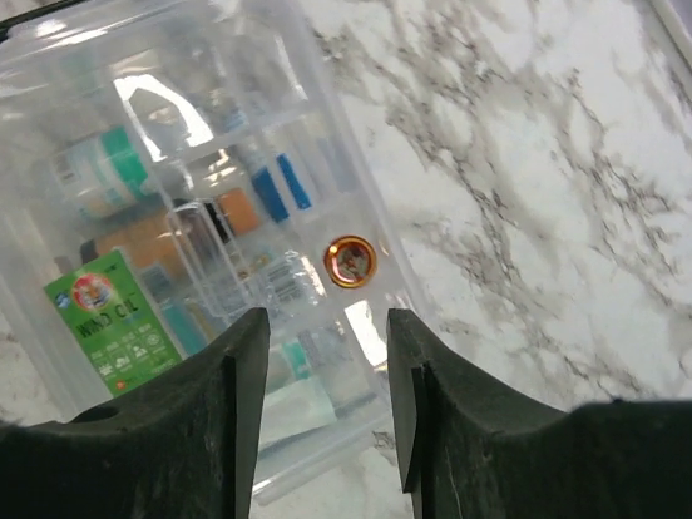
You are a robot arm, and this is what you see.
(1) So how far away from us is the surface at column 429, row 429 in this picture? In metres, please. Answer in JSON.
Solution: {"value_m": 0.076}
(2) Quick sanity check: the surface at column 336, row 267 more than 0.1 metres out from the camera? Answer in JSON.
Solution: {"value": true}
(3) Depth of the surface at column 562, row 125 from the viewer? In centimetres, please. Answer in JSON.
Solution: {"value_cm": 38.7}
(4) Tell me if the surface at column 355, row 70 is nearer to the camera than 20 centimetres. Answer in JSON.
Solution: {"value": false}
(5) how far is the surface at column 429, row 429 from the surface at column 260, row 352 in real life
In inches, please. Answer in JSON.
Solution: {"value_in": 2.4}
